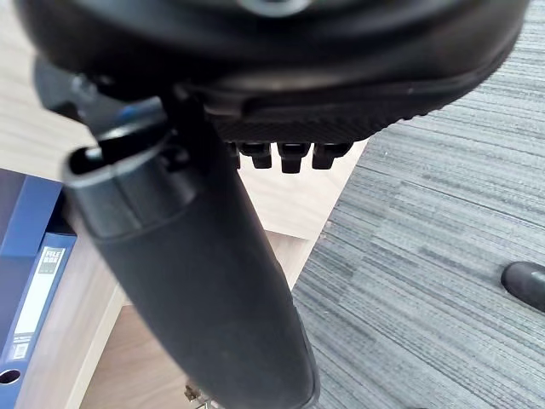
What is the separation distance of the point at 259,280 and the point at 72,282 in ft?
1.264

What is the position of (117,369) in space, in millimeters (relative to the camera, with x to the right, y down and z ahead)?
(-327, 333, 523)

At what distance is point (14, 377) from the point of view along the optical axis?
1.185 feet

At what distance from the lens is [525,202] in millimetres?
456

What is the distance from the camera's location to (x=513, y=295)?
43.8cm

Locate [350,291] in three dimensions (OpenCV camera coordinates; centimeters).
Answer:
(16.8, 19.4, 58.9)

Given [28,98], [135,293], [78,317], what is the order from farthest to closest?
[78,317], [28,98], [135,293]

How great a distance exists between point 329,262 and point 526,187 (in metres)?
0.402

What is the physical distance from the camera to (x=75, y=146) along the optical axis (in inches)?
7.46

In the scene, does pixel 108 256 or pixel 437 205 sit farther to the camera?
pixel 437 205

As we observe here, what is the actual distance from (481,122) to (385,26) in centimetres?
62.8

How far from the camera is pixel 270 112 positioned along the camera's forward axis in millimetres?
61

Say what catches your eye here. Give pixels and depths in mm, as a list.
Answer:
- folder (25,256): 315 mm

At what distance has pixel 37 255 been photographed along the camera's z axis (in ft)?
1.072

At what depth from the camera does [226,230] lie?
0.063 meters

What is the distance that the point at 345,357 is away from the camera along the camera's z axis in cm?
57.0

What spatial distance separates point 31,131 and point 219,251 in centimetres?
19.0

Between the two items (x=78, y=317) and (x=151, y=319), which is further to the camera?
(x=78, y=317)
